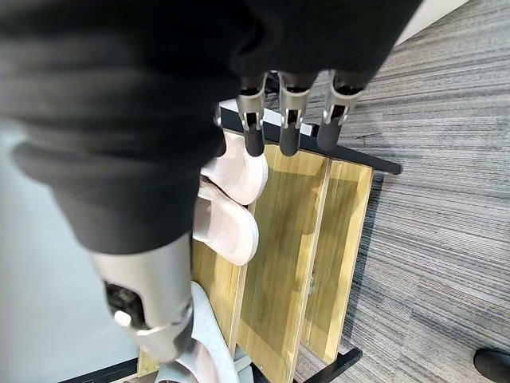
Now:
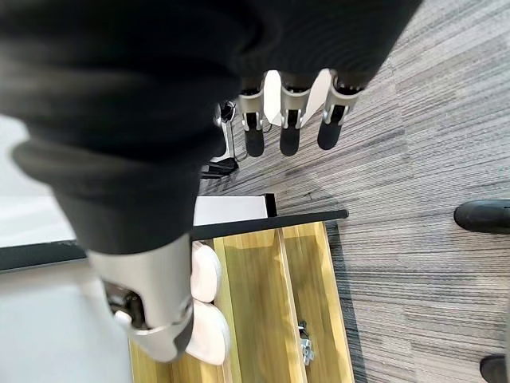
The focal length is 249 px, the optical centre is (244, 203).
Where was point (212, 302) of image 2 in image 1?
[246, 207]
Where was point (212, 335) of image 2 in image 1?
[238, 237]
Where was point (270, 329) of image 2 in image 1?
[283, 255]
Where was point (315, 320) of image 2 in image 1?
[324, 262]
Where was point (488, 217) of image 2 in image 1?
out of view
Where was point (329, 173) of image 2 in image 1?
[398, 119]
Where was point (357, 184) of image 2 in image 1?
[427, 140]
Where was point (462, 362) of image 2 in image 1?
[458, 343]
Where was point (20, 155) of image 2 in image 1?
on the gripper
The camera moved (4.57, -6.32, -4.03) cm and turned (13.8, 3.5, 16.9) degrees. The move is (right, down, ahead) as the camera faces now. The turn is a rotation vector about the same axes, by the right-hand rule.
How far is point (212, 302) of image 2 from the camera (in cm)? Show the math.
Match in image 1: (246, 207)
Lens distortion: small
Without the rotation = (246, 207) rotated by (-13.8, -3.5, -16.9) degrees = (241, 269)
Parallax in y = 269 - 302 = -33 px
Pixels from centre = 269 - 203 = 66 px
Depth = (focal length * move down - pixels from centre * move ahead) / parallax = (249 * (-6.32) - 66 * (-4.03)) / (-33) = (-1573.68 - (-265.98)) / (-33) = -1307.7 / (-33) = 39.6 cm
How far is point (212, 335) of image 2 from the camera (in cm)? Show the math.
Match in image 1: (238, 237)
Lens distortion: small
Without the rotation = (238, 237) rotated by (-13.8, -3.5, -16.9) degrees = (242, 303)
Parallax in y = 303 - 335 = -32 px
Pixels from centre = 303 - 203 = 100 px
Depth = (focal length * move down - pixels from centre * move ahead) / parallax = (249 * (-6.32) - 100 * (-4.03)) / (-32) = (-1573.68 - (-403)) / (-32) = -1170.68 / (-32) = 36.6 cm
